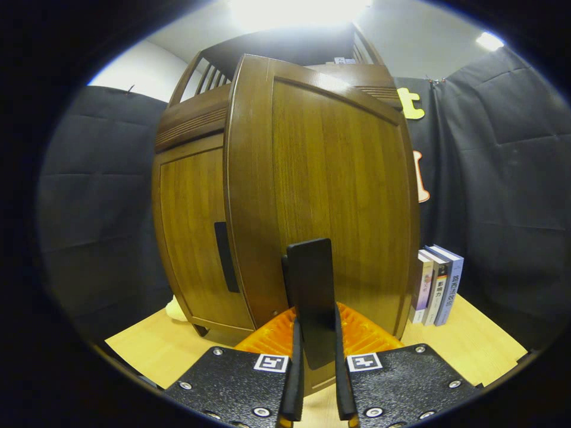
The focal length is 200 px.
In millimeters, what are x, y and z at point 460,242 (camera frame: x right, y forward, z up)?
(812, 606, -154)

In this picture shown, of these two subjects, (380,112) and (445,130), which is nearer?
(380,112)

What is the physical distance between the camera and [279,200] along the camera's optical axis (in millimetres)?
161

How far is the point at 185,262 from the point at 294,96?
0.414 meters

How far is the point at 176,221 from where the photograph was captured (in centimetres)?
37.3

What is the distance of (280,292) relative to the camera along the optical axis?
153mm

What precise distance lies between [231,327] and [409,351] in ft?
1.472

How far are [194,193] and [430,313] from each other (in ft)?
2.269

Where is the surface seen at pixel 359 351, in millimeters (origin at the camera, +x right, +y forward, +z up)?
(34, 69, -81)

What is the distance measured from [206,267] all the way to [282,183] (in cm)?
30.6

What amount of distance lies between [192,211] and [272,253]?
27.9 cm

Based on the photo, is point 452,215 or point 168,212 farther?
point 452,215

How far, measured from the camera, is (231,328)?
377 mm

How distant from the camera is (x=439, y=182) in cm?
75.5

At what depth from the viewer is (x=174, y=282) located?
0.401 meters

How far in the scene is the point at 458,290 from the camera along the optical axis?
0.565 m

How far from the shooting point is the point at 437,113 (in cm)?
68.9

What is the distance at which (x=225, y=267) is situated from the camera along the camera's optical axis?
12.39 inches

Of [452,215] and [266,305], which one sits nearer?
[266,305]

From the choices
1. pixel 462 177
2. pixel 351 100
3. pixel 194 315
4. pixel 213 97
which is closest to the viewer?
pixel 351 100

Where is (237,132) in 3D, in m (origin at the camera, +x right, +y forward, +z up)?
(-0.042, 0.139, 0.074)

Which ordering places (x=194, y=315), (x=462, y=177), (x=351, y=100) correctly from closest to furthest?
(x=351, y=100) < (x=194, y=315) < (x=462, y=177)

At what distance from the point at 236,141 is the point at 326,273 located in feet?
0.439
